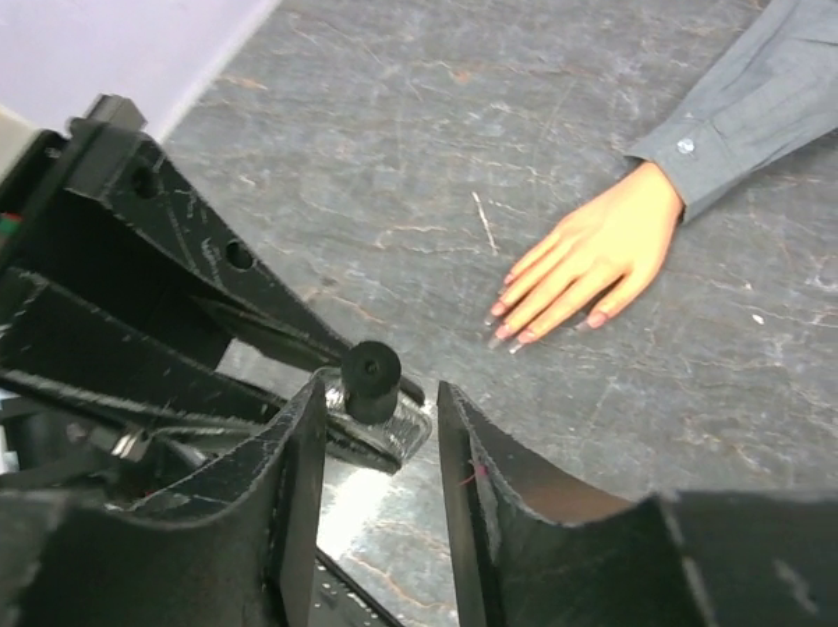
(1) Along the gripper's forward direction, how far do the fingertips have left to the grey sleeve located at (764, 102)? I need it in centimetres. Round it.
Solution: About 32 centimetres
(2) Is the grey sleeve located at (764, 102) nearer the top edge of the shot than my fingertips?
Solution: Yes
